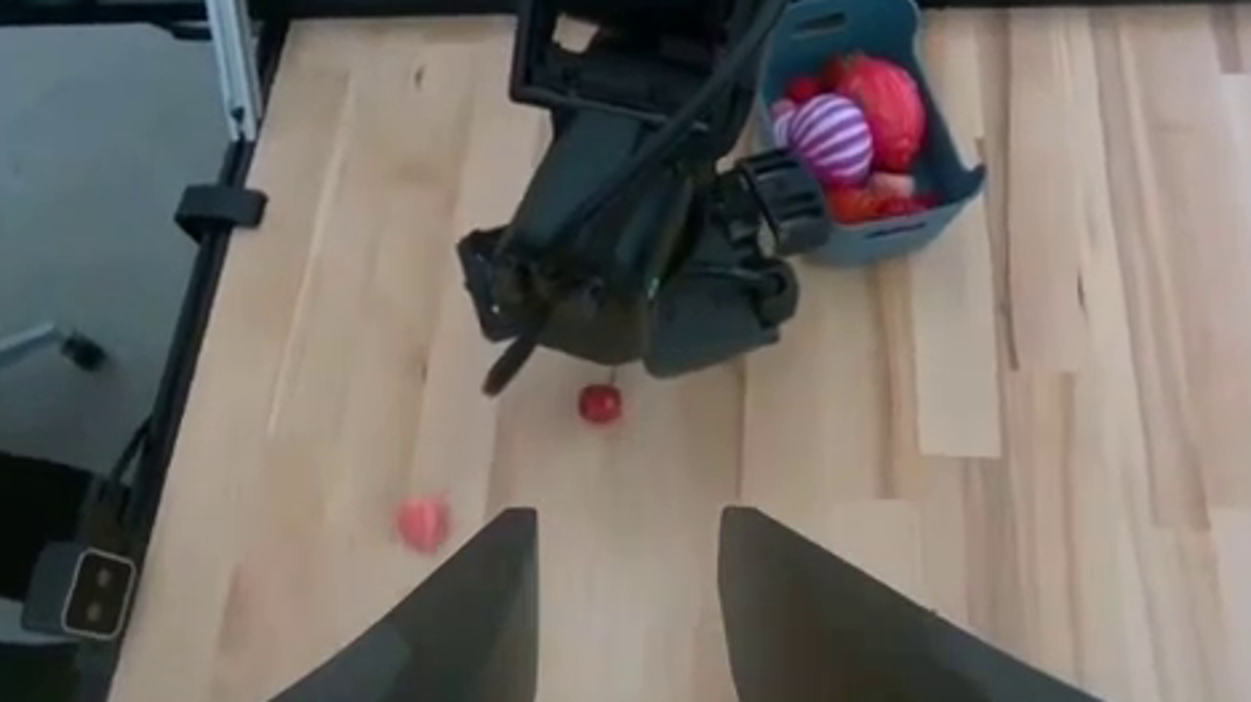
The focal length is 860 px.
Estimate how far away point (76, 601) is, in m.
0.441
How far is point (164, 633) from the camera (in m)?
0.477
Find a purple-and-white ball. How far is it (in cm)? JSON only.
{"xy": [828, 137], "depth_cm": 47.5}
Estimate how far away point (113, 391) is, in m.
1.548
